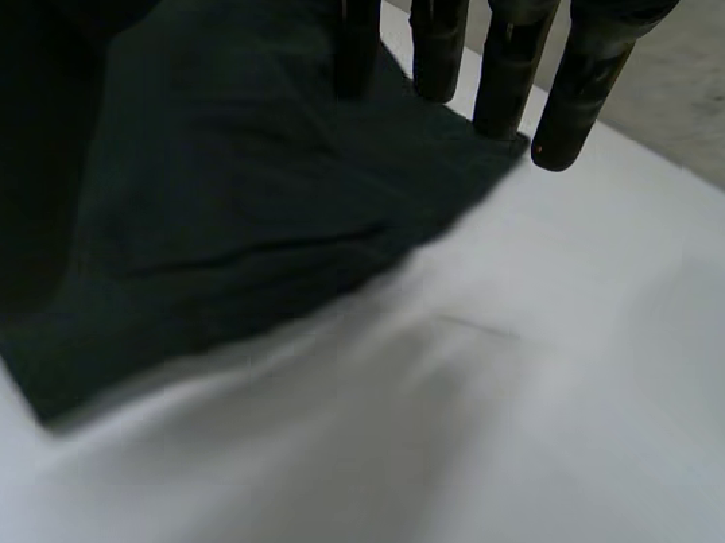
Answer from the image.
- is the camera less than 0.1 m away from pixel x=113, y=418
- no
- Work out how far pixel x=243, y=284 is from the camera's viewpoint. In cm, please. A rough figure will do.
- 23 cm
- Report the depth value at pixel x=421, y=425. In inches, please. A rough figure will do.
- 8 in
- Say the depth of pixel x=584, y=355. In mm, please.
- 278 mm
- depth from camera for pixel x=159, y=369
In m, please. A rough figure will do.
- 0.18 m
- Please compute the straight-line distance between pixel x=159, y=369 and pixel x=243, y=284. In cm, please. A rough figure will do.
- 6 cm
